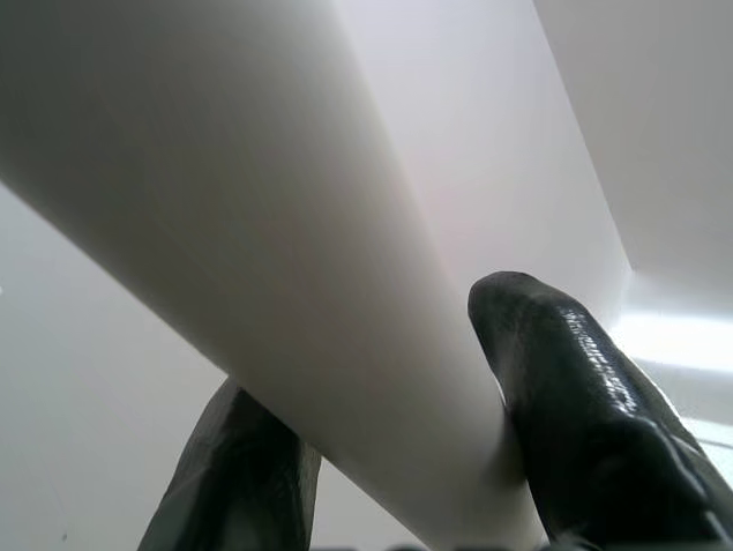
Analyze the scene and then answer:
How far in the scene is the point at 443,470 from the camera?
67mm

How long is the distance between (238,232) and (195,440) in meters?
0.030

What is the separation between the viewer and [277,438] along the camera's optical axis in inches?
2.50

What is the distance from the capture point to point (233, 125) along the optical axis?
0.057 m

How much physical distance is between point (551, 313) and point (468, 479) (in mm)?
27

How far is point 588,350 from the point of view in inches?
2.50

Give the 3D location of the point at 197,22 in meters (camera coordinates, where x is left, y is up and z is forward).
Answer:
(0.019, 0.028, 0.052)

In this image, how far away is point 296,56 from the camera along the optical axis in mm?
58

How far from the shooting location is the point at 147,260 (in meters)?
0.063

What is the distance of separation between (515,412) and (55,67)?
7.5 centimetres

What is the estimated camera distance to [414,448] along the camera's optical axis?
64 millimetres

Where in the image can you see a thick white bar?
[286, 230]

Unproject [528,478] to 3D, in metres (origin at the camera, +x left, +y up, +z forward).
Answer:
(-0.024, -0.031, 0.070)

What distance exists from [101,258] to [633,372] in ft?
0.242

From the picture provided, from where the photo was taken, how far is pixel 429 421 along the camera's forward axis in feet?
0.206
